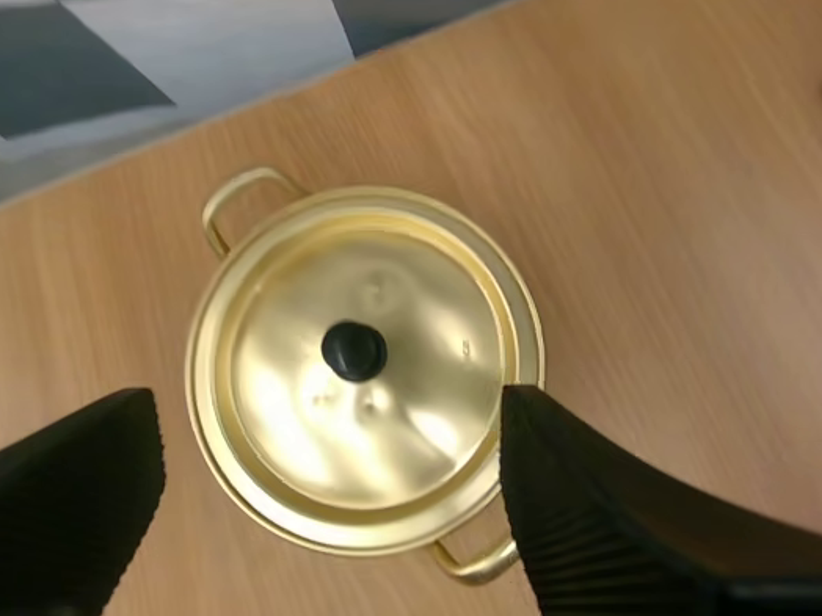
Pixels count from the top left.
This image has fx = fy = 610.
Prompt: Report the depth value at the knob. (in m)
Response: 0.268

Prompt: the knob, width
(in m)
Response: 0.029

